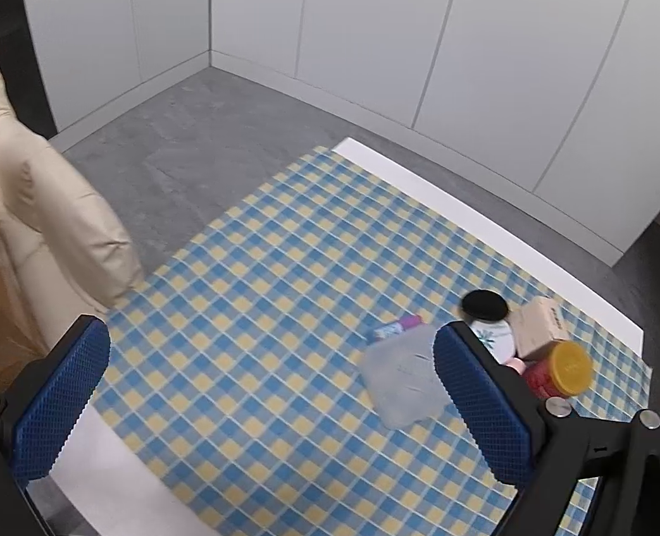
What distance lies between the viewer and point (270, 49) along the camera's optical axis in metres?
1.262

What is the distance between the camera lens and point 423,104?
3.779 ft

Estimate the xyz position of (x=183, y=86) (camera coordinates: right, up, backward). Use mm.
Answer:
(-565, 708, -1325)

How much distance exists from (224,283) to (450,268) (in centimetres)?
25.1

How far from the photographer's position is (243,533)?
249mm

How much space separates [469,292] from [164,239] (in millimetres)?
781

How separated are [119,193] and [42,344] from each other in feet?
2.673

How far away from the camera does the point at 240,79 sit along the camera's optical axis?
4.599 ft

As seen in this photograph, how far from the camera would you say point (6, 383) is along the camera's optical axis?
25.0 centimetres

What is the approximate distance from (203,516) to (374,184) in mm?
418

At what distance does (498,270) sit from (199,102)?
1239 millimetres

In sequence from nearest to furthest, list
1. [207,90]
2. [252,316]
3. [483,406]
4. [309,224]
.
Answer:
[483,406]
[252,316]
[309,224]
[207,90]

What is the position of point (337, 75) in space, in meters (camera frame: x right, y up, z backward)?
(0.042, 0.656, -1.224)

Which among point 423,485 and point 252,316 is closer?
point 423,485

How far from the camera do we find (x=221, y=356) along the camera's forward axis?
0.330 meters

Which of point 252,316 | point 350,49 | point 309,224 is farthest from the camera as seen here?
point 350,49

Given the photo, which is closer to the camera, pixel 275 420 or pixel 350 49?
pixel 275 420

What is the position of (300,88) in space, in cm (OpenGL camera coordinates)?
(-9.7, 66.3, -133.0)

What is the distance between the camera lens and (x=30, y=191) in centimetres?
33.2

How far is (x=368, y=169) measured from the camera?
506 mm

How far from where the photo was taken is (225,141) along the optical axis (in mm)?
1173

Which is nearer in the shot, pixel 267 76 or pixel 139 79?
pixel 139 79

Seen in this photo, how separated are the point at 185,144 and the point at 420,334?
1.059 m
